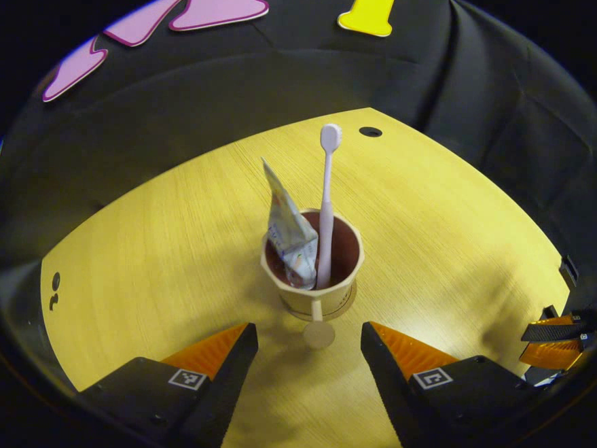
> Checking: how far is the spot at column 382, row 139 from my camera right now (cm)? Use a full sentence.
In this image, the depth of the spot at column 382, row 139 is roughly 42.7 centimeters.
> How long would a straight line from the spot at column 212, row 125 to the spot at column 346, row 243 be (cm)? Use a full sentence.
In the real scene, the spot at column 212, row 125 and the spot at column 346, row 243 are separated by 36.3 centimeters, point to point.
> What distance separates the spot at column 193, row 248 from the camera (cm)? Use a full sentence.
Along the camera's viewing axis, the spot at column 193, row 248 is 28.2 centimeters out.
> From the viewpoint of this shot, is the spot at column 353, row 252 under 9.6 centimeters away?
No
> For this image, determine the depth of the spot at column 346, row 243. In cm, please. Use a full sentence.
Along the camera's viewing axis, the spot at column 346, row 243 is 17.6 centimeters out.
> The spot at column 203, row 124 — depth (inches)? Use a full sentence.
The spot at column 203, row 124 sits 13.6 inches from the camera.
